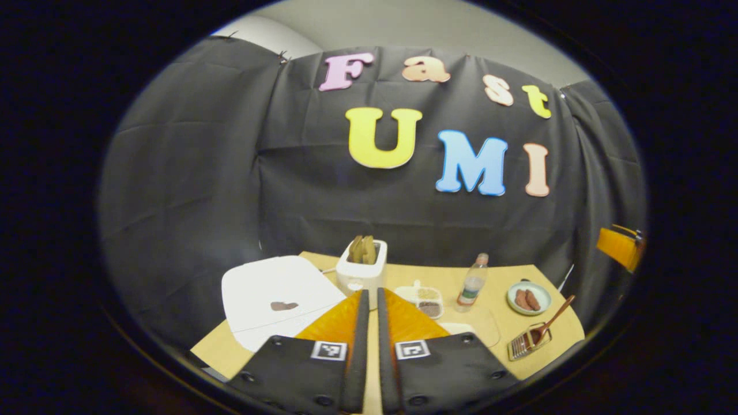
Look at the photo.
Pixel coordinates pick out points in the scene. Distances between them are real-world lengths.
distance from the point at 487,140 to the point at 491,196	31.3 cm
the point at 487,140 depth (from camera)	69.1 cm
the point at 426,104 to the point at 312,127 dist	58.5 cm
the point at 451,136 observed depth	73.3 cm
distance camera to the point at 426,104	71.2 cm
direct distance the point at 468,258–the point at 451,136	70.1 cm
